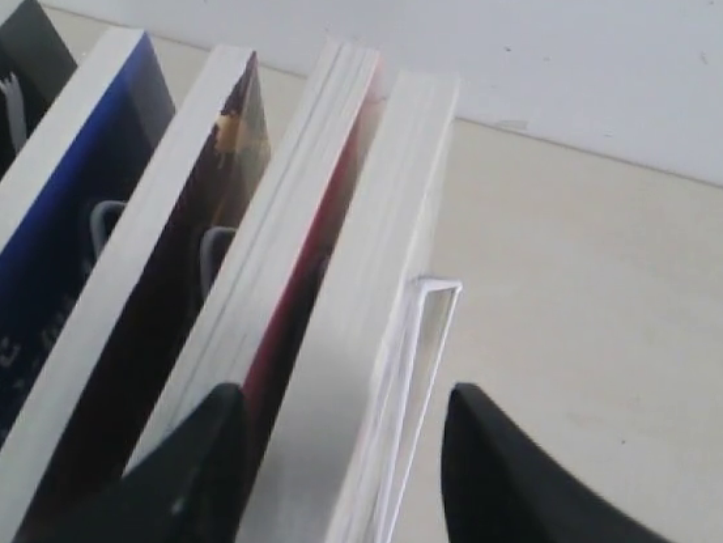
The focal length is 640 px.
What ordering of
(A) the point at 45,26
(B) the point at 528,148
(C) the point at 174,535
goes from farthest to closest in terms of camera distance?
(B) the point at 528,148 > (A) the point at 45,26 > (C) the point at 174,535

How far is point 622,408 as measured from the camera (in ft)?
1.109

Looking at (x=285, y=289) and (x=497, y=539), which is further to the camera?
(x=285, y=289)

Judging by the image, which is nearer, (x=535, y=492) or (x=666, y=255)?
(x=535, y=492)

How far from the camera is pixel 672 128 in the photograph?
0.370m

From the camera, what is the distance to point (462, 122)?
430mm

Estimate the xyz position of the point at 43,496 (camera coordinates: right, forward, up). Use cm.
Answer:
(-6.3, 12.9, -4.5)

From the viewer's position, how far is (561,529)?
0.247 ft

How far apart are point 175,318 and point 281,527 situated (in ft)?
0.229

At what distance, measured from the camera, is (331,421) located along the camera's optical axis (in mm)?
129

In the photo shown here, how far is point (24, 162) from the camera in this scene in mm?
168

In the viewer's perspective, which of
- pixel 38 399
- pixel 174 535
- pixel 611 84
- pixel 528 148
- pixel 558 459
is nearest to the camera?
pixel 174 535

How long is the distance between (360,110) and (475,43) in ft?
0.759

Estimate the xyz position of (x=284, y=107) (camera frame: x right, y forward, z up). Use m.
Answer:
(-0.053, 0.444, 0.113)

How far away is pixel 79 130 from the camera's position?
0.582ft

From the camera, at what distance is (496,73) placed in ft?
1.263

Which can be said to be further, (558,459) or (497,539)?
(558,459)

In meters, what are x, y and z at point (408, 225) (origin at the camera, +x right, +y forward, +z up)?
(0.011, 0.151, 0.011)

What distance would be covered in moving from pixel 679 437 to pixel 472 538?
27.2 centimetres

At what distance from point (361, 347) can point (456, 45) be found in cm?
28.7

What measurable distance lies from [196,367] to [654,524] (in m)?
0.267

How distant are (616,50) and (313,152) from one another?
9.65 inches

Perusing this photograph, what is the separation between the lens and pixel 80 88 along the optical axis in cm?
18.2
